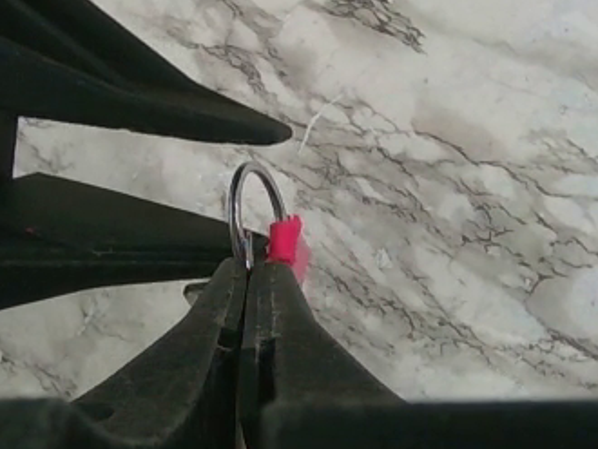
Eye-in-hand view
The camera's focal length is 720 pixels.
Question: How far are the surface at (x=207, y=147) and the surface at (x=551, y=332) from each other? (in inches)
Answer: ~8.0 in

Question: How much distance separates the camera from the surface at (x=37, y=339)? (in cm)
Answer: ~38.3 cm

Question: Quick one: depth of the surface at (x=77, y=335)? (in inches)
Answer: ~15.0 in

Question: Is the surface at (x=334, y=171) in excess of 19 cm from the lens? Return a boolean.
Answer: true

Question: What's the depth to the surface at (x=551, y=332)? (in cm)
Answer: ~35.7 cm

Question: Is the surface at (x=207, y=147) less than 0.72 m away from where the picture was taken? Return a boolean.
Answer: true

